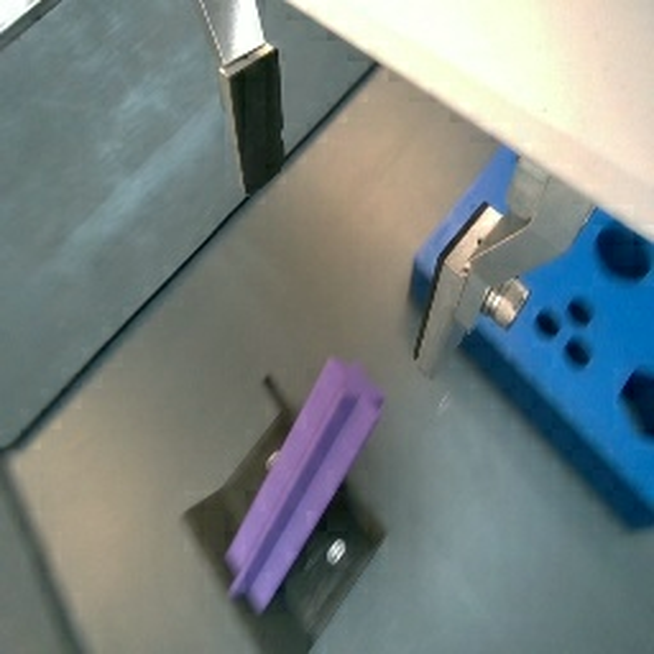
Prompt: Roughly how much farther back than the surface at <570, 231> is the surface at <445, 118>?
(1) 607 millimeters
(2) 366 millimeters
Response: 2

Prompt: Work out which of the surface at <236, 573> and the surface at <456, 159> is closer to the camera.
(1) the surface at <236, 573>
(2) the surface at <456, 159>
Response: 1

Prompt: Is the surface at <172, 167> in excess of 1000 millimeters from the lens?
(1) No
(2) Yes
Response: 1

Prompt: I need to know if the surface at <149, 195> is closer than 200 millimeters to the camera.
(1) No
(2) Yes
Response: 1

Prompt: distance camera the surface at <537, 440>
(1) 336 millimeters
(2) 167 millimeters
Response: 1

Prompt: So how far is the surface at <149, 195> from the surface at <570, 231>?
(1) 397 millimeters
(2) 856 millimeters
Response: 1

